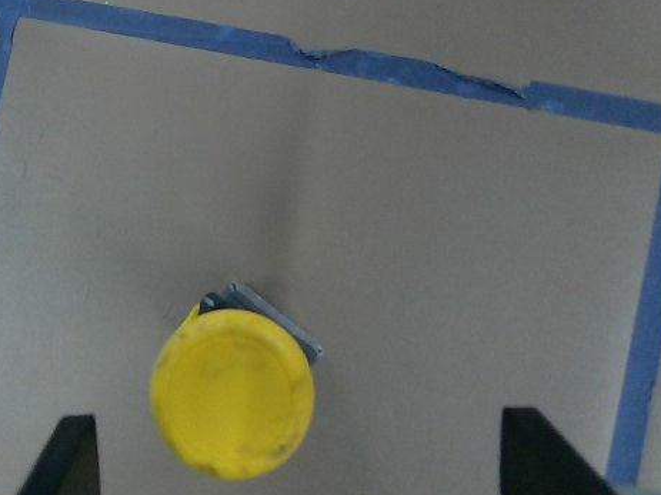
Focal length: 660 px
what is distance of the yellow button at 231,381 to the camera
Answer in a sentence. From the lens, the yellow button at 231,381 is about 0.167 meters away.
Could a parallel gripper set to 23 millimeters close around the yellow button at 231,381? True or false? false
